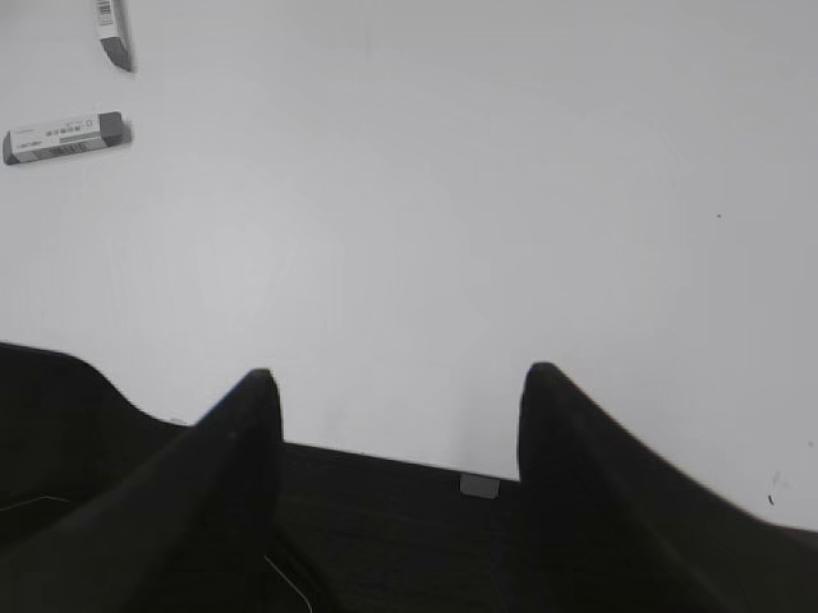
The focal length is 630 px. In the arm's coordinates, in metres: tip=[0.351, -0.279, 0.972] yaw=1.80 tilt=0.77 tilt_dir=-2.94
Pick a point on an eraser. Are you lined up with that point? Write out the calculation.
Eraser: at (90, 133)
Spot straight below the gripper: (388, 469)
Gap right in the image ~ -0.157 m
Gap up in the image ~ 0.172 m
Image right, in the arm's axes = (cos(yaw), sin(yaw)) = (cos(1.80), sin(1.80)) = (-0.227, 0.974)
Image up, in the arm's axes = (-sin(yaw), cos(yaw)) = (-0.974, -0.227)
Move = gap right * image right + gap up * image up = -0.157 * (-0.227, 0.974) + 0.172 * (-0.974, -0.227) = (-0.132, -0.192) m
Target = tip + move = (0.351, -0.279) + (-0.132, -0.192) = (0.219, -0.471) m
Length of the move = sqrt((-0.132)**2 + (-0.192)**2) = 0.233 m
Lined up (within 0.02 m)? 0.233 >= 0.02, so no
